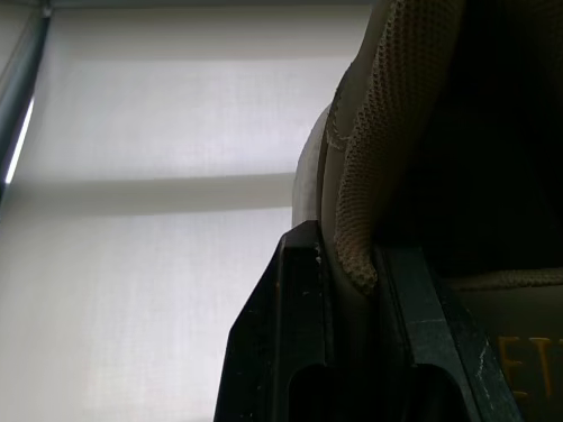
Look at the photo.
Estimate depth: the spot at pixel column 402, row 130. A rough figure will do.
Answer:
Close to 0.07 metres.
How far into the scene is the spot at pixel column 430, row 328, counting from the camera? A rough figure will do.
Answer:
That's 0.07 metres.
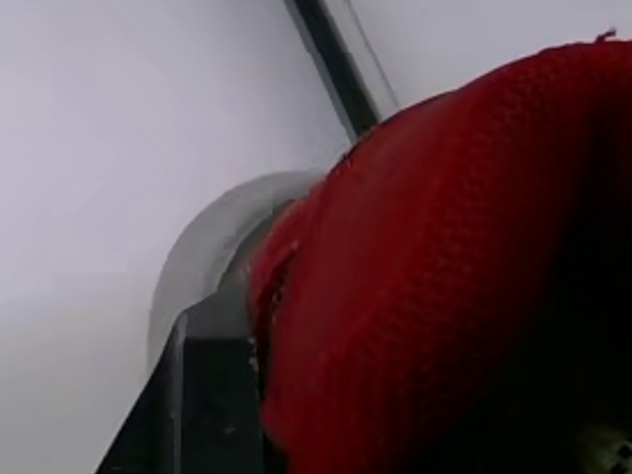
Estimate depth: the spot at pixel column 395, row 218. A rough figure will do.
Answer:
Close to 0.06 metres.
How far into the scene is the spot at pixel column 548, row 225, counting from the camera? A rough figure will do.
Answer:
That's 0.06 metres.
